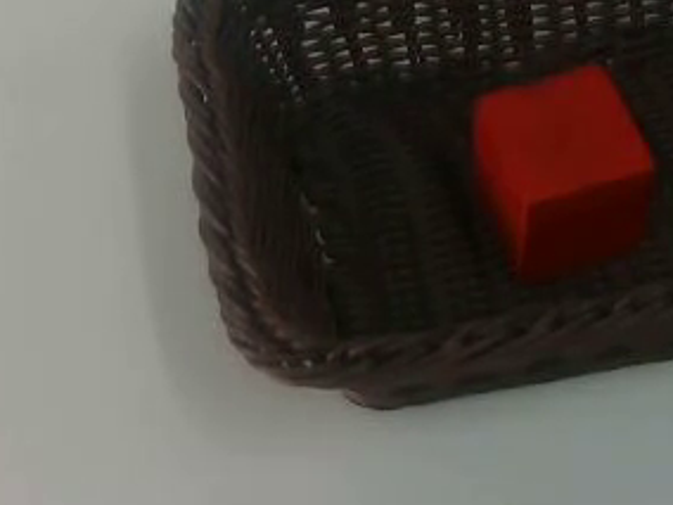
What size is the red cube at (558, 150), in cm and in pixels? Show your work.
Physical span ≈ 6.7 cm
Endpoints: (537, 85), (596, 262)
Apparent span = sqrt((596 - 537)^2 + (262 - 85)^2) = 187 px
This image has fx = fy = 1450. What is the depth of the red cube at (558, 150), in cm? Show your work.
Depth = focal length * physical span / apparent span = 1450 * 6.7 / 187 = 52.0 cm
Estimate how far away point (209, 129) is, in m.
0.490
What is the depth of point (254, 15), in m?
0.541
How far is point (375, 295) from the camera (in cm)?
52.1
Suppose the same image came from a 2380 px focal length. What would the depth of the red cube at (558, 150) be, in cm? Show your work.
Depth = focal length * physical span / apparent span = 2380 * 6.7 / 187 = 85.3 cm
